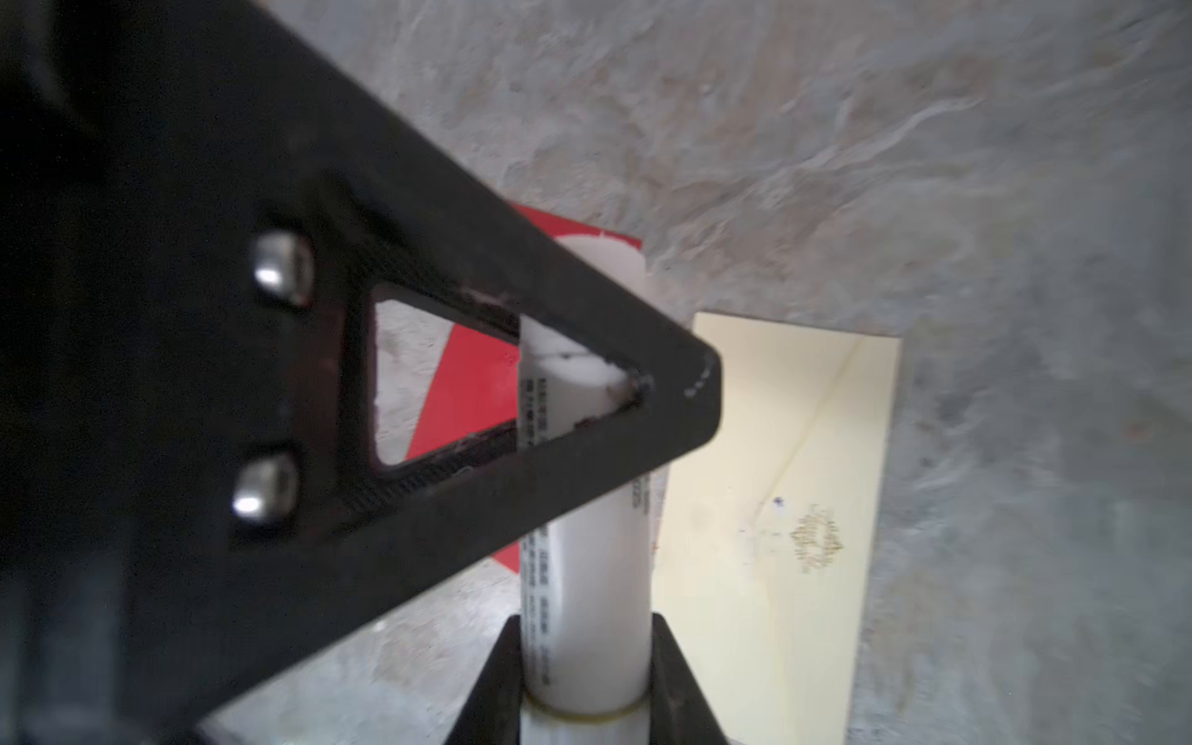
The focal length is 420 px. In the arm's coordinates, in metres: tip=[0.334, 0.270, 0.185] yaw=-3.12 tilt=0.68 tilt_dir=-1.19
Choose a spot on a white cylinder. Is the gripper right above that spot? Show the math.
White cylinder: pixel (573, 668)
Spot straight below the gripper: (570, 639)
Offset right in the image ≈ 0.006 m
Offset up in the image ≈ 0.004 m
Image right, in the arm's axes = (cos(yaw), sin(yaw)) = (cos(-3.12), sin(-3.12)) = (-1.000, -0.022)
Image up, in the arm's axes = (-sin(yaw), cos(yaw)) = (0.022, -1.000)
Move = offset right × image right + offset up × image up = 0.006 × (-1.000, -0.022) + 0.004 × (0.022, -1.000) = (-0.006, -0.004) m
Goal = tip + move = (0.334, 0.270) + (-0.006, -0.004) = (0.328, 0.266) m
Distance to move = √((-0.006)² + (-0.004)²) = 0.007 m
Lined up (within 0.02 m)? 0.007 < 0.02, so yes
